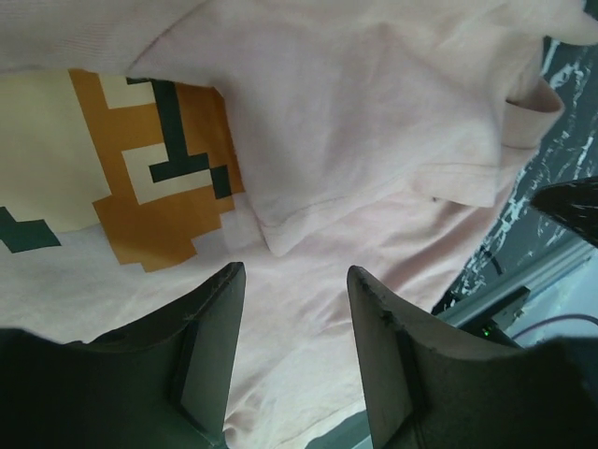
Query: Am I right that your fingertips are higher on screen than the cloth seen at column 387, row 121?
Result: No.
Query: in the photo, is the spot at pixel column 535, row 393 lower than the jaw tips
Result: Yes.
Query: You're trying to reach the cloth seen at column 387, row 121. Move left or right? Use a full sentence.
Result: To grasp the cloth seen at column 387, row 121, the jaws have to slide right.
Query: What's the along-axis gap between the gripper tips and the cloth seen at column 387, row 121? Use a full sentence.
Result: The along-axis distance from the fingertips to the cloth seen at column 387, row 121 works out to 1.7 in.
